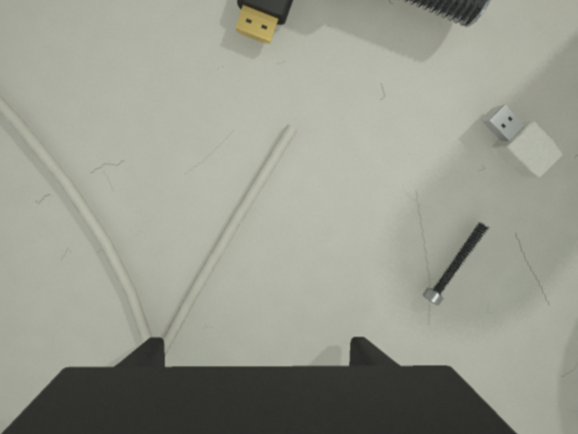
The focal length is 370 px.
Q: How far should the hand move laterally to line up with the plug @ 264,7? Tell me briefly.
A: 0.1 in right to line up with the plug @ 264,7.
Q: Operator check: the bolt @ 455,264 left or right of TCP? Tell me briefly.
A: Right for the bolt @ 455,264.
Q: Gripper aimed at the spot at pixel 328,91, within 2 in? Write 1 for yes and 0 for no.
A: 0
